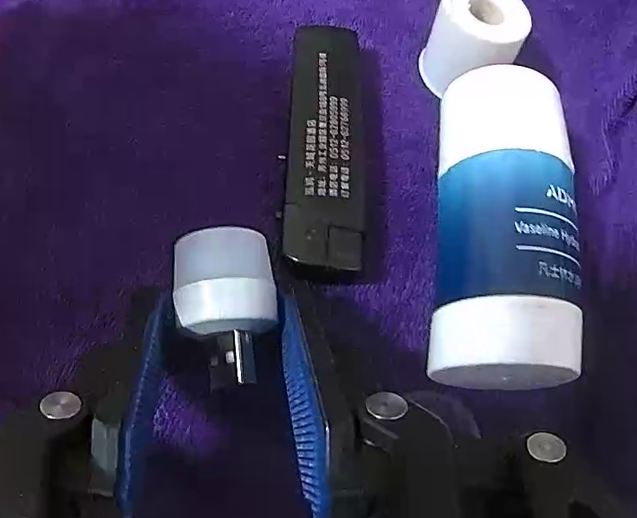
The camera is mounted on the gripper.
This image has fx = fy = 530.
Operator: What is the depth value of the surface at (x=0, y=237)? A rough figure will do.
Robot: 5 inches
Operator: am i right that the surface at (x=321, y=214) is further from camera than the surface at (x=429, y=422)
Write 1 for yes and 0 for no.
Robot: 1
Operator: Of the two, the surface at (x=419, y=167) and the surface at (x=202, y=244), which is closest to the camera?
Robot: the surface at (x=202, y=244)
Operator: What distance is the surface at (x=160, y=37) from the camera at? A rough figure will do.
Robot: 6 inches
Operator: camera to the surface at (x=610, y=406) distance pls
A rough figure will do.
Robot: 5 inches
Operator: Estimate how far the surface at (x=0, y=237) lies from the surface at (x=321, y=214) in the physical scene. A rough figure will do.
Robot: 4 inches
